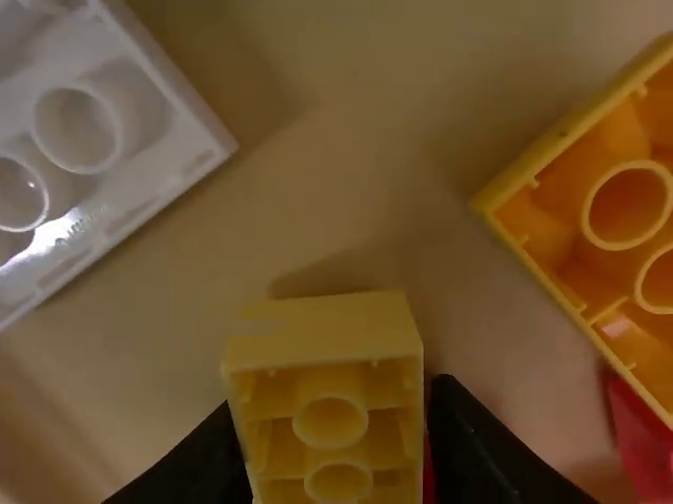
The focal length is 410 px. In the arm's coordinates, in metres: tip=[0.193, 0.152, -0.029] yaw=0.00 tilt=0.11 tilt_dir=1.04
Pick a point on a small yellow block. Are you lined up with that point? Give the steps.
Small yellow block: pixel (329, 336)
Going straight down, the gripper lands at: (347, 404)
Offset right in the picture ≈ -0.004 m
Offset up in the picture ≈ 0.028 m
Picture right, in the arm's axes = (cos(yaw), sin(yaw)) = (cos(0.00), sin(0.00)) = (1.000, 0.000)
Picture up, in the arm's axes = (-sin(yaw), cos(yaw)) = (0.000, 1.000)
Move = offset right × picture right + offset up × picture up = -0.004 × (1.000, 0.000) + 0.028 × (0.000, 1.000) = (-0.004, 0.028) m
Target = tip + move = (0.193, 0.152) + (-0.004, 0.028) = (0.189, 0.180) m
Distance to move = √((-0.004)² + 0.028²) = 0.028 m
Lined up (within 0.02 m)? 0.028 ≥ 0.02, so no
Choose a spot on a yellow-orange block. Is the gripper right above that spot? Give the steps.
Yellow-orange block: pixel (621, 221)
Going straight down, the gripper lands at: (347, 404)
Offset right in the picture ≈ 0.043 m
Offset up in the picture ≈ 0.048 m
Picture right, in the arm's axes = (cos(yaw), sin(yaw)) = (cos(0.00), sin(0.00)) = (1.000, 0.000)
Picture up, in the arm's axes = (-sin(yaw), cos(yaw)) = (0.000, 1.000)
Move = offset right × picture right + offset up × picture up = 0.043 × (1.000, 0.000) + 0.048 × (0.000, 1.000) = (0.043, 0.048) m
Target = tip + move = (0.193, 0.152) + (0.043, 0.048) = (0.236, 0.200) m
Distance to move = √(0.043² + 0.048²) = 0.064 m
Lined up (within 0.02 m)? 0.064 ≥ 0.02, so no
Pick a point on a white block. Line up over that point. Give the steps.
White block: pixel (79, 137)
Going straight down, the gripper lands at: (347, 404)
Offset right in the picture ≈ -0.043 m
Offset up in the picture ≈ 0.061 m
Picture right, in the arm's axes = (cos(yaw), sin(yaw)) = (cos(0.00), sin(0.00)) = (1.000, 0.000)
Picture up, in the arm's axes = (-sin(yaw), cos(yaw)) = (0.000, 1.000)
Move = offset right × picture right + offset up × picture up = -0.043 × (1.000, 0.000) + 0.061 × (0.000, 1.000) = (-0.043, 0.061) m
Target = tip + move = (0.193, 0.152) + (-0.043, 0.061) = (0.150, 0.213) m
Distance to move = √((-0.043)² + 0.061²) = 0.075 m
Lined up before moving (within 0.02 m)? 0.075 ≥ 0.02, so no
